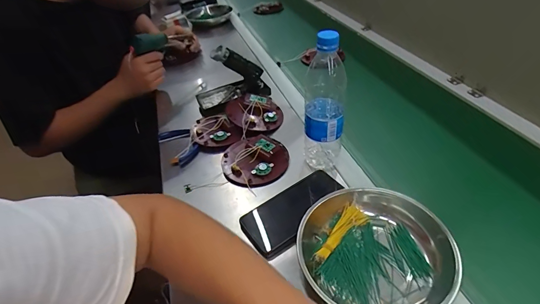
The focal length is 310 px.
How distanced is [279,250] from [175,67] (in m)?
0.682

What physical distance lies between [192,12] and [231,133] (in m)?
0.850

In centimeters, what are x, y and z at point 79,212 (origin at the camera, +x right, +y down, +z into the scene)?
(-15.9, 5.1, 26.1)

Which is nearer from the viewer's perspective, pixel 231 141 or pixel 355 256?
pixel 355 256

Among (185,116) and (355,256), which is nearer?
(355,256)

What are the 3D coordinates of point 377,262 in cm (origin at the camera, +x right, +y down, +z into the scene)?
(14.0, 14.4, 40.7)

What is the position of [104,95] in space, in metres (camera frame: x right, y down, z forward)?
(-0.437, -0.150, 0.827)

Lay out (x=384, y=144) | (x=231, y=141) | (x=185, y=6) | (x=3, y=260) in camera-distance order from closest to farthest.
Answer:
(x=3, y=260) < (x=231, y=141) < (x=384, y=144) < (x=185, y=6)

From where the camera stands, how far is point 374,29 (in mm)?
1024

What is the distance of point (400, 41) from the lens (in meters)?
1.047

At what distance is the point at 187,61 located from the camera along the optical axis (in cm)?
99.9

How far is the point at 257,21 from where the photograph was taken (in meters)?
1.458

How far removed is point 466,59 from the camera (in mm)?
994

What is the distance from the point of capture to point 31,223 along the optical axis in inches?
8.69

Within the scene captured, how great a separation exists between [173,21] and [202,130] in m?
0.788

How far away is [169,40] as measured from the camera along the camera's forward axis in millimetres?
868

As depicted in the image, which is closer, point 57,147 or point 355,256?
point 355,256

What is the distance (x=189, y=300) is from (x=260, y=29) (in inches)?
52.35

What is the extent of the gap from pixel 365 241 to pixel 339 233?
36mm

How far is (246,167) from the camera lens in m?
0.563

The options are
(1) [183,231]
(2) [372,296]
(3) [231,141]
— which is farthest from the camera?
(3) [231,141]

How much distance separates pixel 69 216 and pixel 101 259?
4.3cm

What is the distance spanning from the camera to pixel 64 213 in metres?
0.251
